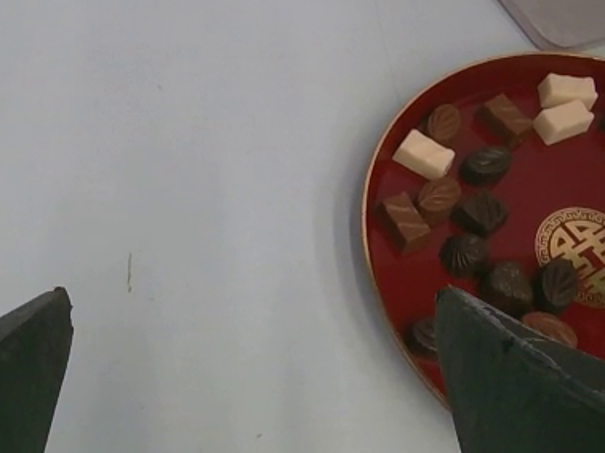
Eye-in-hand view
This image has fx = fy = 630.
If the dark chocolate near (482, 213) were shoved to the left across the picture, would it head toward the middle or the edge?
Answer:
The middle
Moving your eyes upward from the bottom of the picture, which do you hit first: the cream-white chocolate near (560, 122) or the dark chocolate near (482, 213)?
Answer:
The dark chocolate
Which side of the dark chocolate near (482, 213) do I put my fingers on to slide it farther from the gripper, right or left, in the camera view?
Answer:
Left
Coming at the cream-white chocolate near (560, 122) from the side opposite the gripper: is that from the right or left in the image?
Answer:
Right
